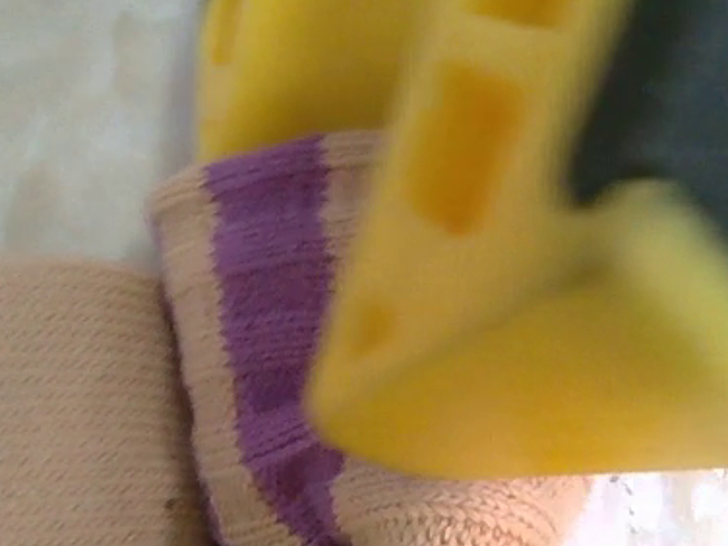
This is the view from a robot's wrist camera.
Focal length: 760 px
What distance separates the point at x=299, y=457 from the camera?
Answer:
It's about 86 mm away.
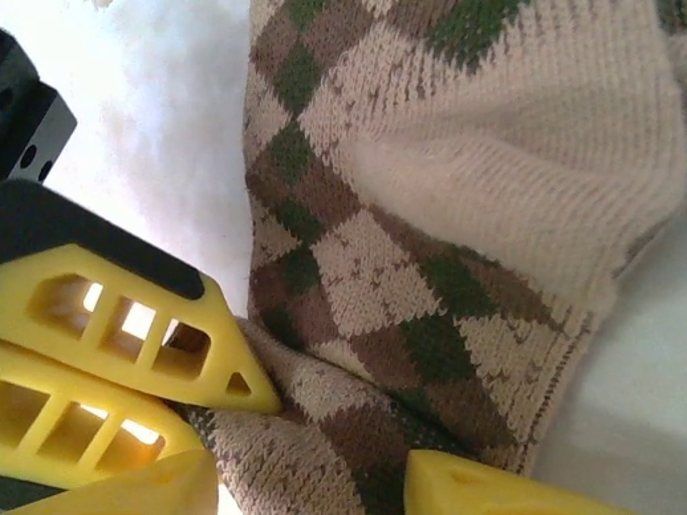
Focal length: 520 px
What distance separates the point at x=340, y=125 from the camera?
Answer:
It's about 106 mm away.
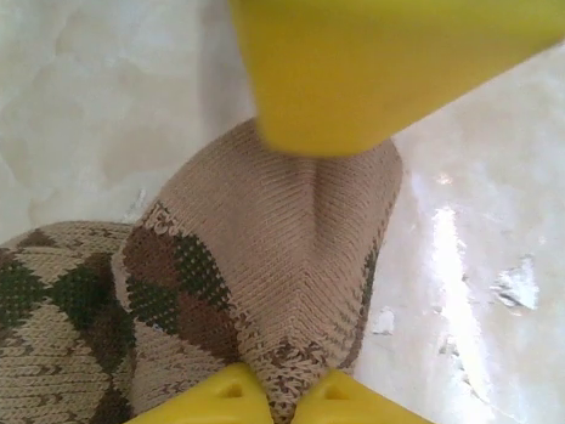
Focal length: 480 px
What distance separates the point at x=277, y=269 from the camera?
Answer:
It's about 83 mm away.
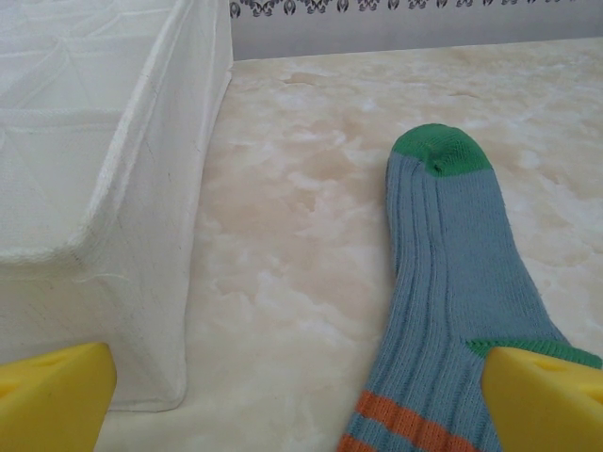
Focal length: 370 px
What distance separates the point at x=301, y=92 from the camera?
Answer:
It's about 350 mm away.
